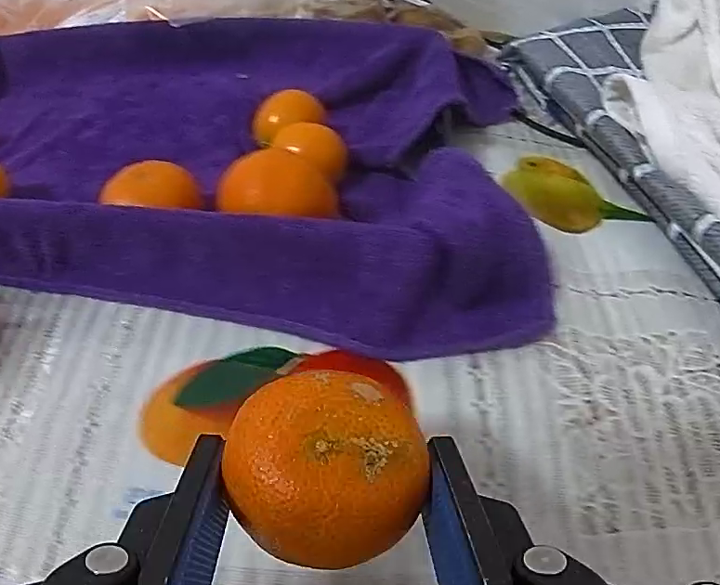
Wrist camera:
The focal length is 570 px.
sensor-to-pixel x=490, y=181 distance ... 200 mm
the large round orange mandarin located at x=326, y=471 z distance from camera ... 97 mm
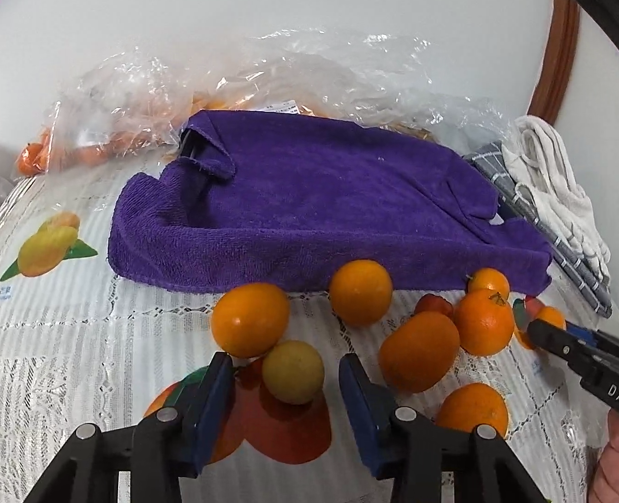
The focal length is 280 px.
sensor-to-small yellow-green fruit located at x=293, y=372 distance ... 102 mm
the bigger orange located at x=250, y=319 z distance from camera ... 108 mm
